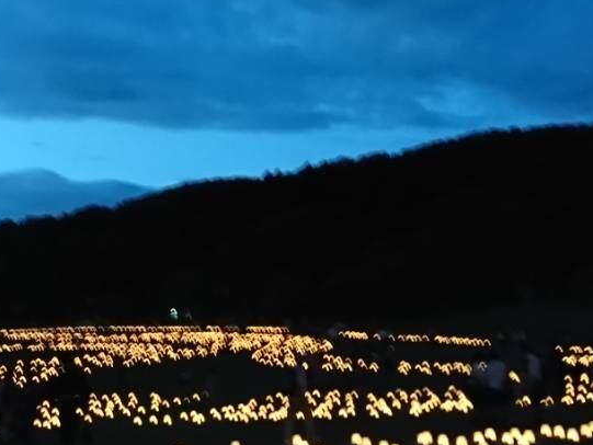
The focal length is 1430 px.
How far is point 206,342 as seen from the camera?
51.1 meters

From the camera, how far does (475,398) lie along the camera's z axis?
24.4m

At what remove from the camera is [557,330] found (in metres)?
54.7

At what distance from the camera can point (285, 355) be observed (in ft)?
142

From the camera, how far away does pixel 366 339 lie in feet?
184

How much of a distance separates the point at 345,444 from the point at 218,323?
51894 millimetres

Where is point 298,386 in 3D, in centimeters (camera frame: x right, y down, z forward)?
(2, 240, 2096)

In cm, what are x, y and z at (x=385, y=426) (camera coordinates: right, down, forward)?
(148, 345, 2429)

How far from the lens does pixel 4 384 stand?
24282 millimetres

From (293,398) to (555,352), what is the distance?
7394 mm

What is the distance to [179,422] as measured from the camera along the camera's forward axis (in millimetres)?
26453

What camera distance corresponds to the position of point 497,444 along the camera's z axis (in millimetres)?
20888

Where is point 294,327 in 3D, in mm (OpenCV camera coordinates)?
(-153, 5170, 70617)

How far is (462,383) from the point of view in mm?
35045
